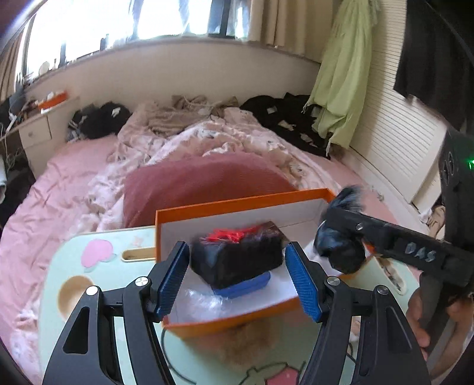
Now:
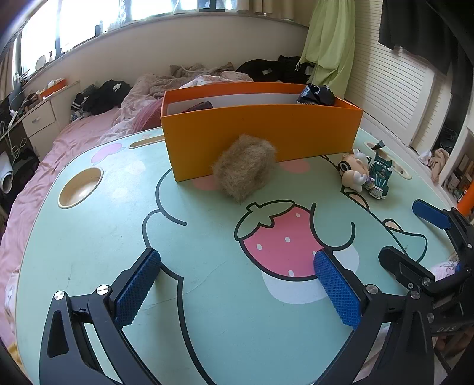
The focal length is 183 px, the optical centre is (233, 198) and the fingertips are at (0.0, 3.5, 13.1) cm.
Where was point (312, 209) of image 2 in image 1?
[301, 368]
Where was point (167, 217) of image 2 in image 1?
[177, 375]
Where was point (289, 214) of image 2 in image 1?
[281, 375]
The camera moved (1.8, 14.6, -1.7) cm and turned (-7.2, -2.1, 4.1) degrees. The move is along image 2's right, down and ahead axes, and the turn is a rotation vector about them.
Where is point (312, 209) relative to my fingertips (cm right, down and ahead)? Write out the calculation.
Match in image 1: (301, 368)
Lens distortion: too large to triangulate
Depth by eye ≈ 15.3 cm
Right of the camera ≈ 7.1 cm
Down from the camera ≈ 1.0 cm
Offset = (right, down, depth) - fingertips = (7.1, 1.0, 15.3) - (0.0, 3.5, 13.1) = (7.1, -2.5, 2.2) cm
Between the fingers? no
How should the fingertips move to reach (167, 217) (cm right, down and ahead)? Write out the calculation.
Match in image 1: (177, 375)
Lens distortion: too large to triangulate
Depth by eye ≈ 15.0 cm
Right of the camera ≈ -5.7 cm
Down from the camera ≈ 1.6 cm
Offset = (right, down, depth) - fingertips = (-5.7, 1.6, 15.0) - (0.0, 3.5, 13.1) = (-5.7, -1.9, 1.9) cm
Between the fingers? no
